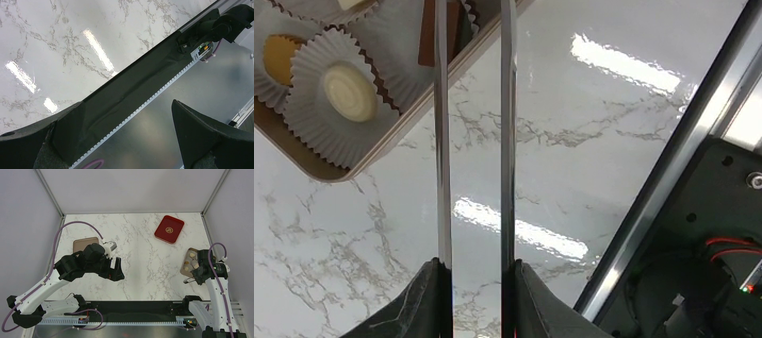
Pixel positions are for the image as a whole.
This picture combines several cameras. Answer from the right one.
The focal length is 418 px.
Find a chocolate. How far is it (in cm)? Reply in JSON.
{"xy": [347, 90], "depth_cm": 25.6}
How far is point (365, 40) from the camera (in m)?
0.247
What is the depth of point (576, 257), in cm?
29.5
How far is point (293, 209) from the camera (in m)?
0.311
